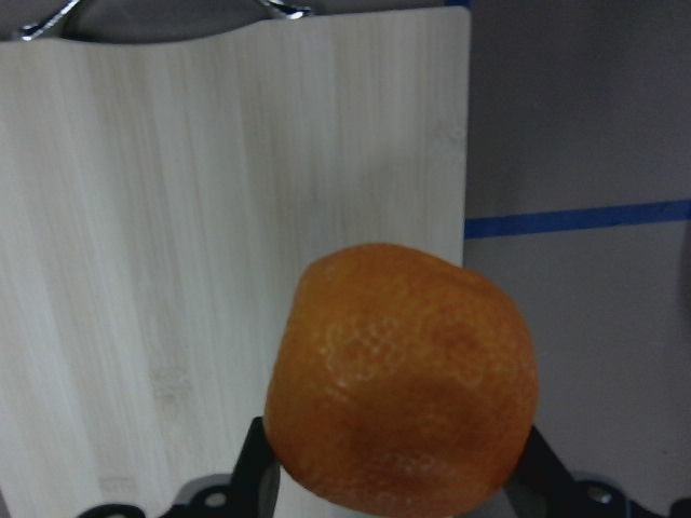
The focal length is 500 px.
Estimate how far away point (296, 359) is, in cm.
12.9
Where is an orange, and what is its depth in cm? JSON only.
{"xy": [402, 399], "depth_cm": 11.9}
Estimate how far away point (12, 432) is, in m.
0.254
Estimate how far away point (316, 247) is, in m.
0.227
